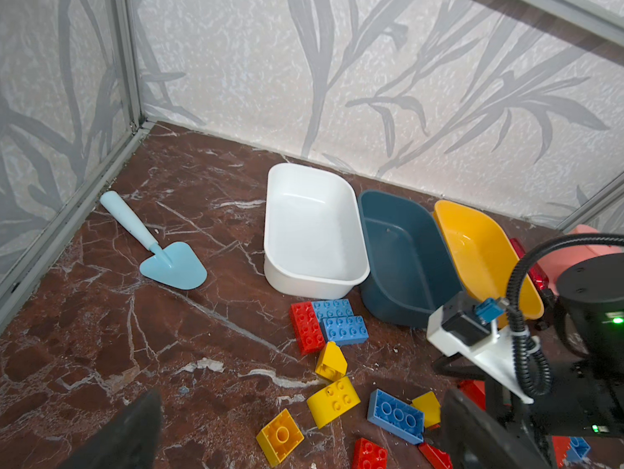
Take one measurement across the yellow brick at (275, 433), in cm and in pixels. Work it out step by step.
True size ~ 3.5 cm
Edges: (267, 424), (291, 451)
Size in the image = sqrt((291 - 267)**2 + (451 - 424)**2) = 36 px
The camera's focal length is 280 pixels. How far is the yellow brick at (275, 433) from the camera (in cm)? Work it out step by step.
Depth = focal length * true size / size in the image = 280 * 3.5 / 36 = 27.2 cm
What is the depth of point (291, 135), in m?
0.68
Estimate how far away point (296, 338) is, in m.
0.39
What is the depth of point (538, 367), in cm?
23.9
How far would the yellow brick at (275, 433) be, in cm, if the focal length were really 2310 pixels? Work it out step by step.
Depth = focal length * true size / size in the image = 2310 * 3.5 / 36 = 224.6 cm
